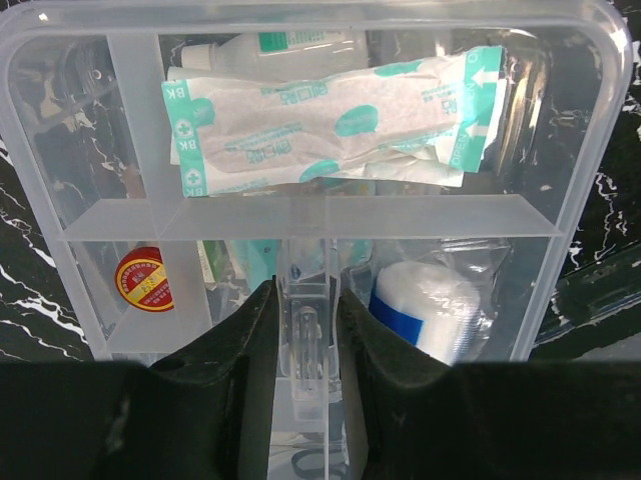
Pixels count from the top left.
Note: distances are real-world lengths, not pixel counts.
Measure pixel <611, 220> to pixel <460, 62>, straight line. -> 0.300 meters.
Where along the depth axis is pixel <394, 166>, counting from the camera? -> 0.113 meters.
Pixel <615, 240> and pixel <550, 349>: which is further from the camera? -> Pixel <550, 349>.
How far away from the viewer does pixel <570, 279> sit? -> 0.358 meters.
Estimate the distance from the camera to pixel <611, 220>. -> 0.321 meters.
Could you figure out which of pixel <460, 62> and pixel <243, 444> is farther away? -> Pixel <460, 62>.
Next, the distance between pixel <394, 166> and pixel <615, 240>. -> 0.323 meters.
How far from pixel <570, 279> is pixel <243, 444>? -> 0.379 meters.
